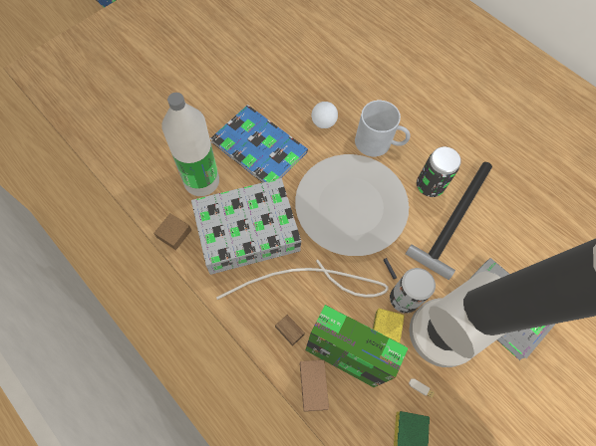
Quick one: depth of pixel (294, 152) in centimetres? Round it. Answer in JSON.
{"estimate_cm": 118}
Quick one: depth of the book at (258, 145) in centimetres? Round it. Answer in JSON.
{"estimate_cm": 118}
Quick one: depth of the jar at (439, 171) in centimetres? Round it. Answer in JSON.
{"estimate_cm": 105}
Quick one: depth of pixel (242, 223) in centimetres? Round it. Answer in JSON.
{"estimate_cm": 104}
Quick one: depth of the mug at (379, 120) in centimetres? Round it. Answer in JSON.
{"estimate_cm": 120}
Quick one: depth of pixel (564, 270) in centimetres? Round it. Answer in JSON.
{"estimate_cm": 55}
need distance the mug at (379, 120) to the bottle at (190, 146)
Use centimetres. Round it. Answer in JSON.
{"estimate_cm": 50}
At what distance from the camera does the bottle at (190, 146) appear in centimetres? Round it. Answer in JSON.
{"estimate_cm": 94}
